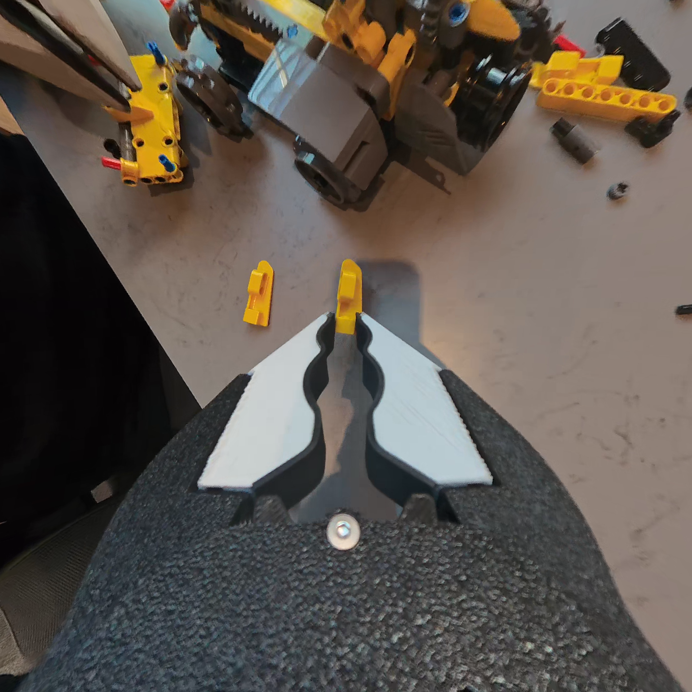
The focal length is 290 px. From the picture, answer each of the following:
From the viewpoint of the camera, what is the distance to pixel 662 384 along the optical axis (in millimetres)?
141

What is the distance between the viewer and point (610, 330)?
0.145m

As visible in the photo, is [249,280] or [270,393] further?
[249,280]

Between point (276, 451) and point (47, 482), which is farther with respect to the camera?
point (47, 482)

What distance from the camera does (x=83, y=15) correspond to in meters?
0.107

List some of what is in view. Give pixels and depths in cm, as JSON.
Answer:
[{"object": "grey table", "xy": [487, 299], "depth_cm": 15.5}]

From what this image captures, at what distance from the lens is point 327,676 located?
37 millimetres

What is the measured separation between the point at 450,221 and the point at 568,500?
0.139 meters

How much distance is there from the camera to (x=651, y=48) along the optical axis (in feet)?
0.448

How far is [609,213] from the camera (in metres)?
0.143

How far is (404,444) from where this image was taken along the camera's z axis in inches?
2.85

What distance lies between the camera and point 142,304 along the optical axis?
0.644ft

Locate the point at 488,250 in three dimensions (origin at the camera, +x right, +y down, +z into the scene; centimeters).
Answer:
(7.6, -5.1, 15.4)

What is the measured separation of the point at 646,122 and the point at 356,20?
14.0cm

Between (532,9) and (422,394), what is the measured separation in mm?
148

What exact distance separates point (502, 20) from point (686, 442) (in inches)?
7.69

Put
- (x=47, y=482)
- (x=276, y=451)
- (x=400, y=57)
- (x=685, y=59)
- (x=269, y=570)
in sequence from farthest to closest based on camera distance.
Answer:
(x=47, y=482)
(x=685, y=59)
(x=400, y=57)
(x=276, y=451)
(x=269, y=570)

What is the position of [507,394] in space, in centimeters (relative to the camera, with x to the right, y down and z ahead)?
(8.6, 2.6, 15.5)
